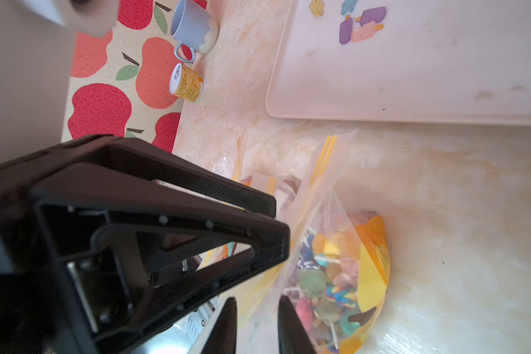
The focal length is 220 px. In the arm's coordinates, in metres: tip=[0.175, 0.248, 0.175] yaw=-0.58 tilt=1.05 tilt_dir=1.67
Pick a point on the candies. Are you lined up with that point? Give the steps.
Candies: at (330, 284)
Spot straight below the gripper: (255, 309)
Offset right in the picture ~ -0.025 m (as if seen from straight overhead; perspective puts the point's pixel right of the landing spot)
Offset up in the picture ~ 0.000 m
Picture right, in the arm's axes = (cos(yaw), sin(yaw)) = (cos(-0.58), sin(-0.58)) = (0.836, -0.548)
Picture up, in the arm's axes = (-sin(yaw), cos(yaw)) = (0.548, 0.836)
Move = offset right * picture right + offset up * picture up = -0.025 * (0.836, -0.548) + 0.000 * (0.548, 0.836) = (-0.021, 0.014) m
Goal = tip + move = (0.175, 0.248) + (-0.021, 0.014) = (0.154, 0.262) m
Distance to move = sqrt((-0.021)**2 + 0.014**2) = 0.025 m
Lined up (within 0.02 m)? 0.025 >= 0.02, so no
